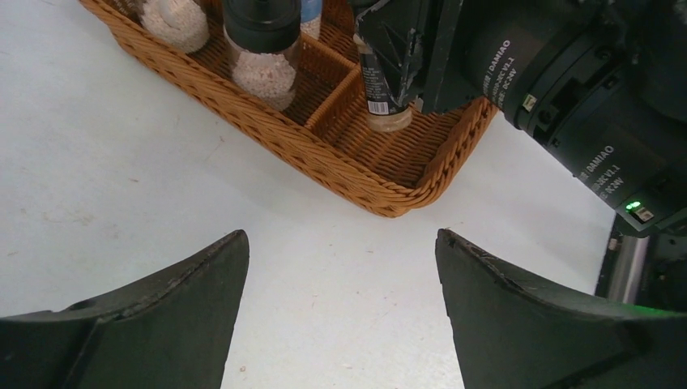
The horizontal offset in the image from the tool tip to the brown wicker tray seen at (267, 122) is 6.4 cm to the left.
The approach-axis offset between the TCP and the brown wicker tray seen at (267, 122) is 15.4 cm.
